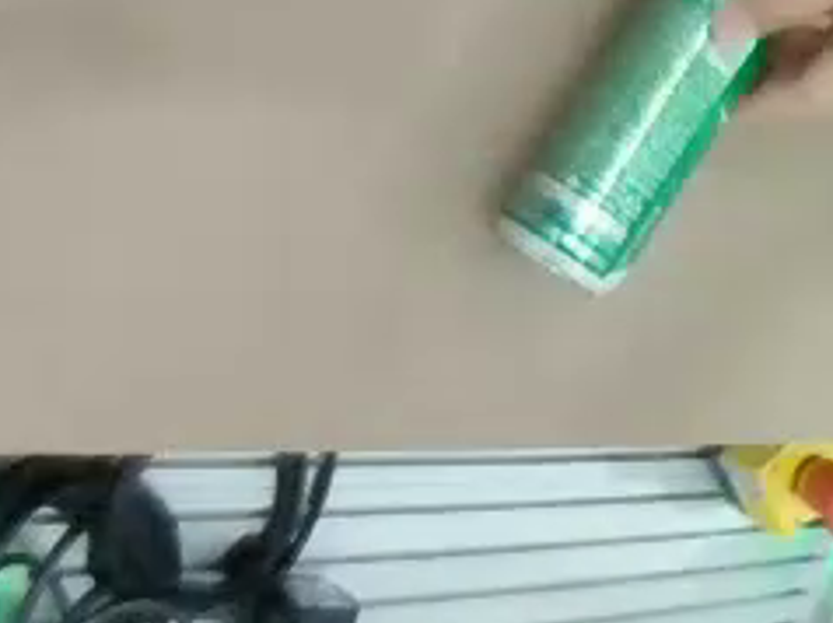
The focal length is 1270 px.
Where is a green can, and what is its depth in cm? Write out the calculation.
Location: (645, 117)
Edges: (593, 74), (704, 148)
Apparent span = √((704 − 593)² + (148 − 74)²) = 133 px
True span ≈ 5.0 cm
Distance from the camera = focal length × true span / apparent span = 1270 × 5.0 / 133 = 47.7 cm
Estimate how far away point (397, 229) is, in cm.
46.3
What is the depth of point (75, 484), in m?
0.54
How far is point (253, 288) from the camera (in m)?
0.44
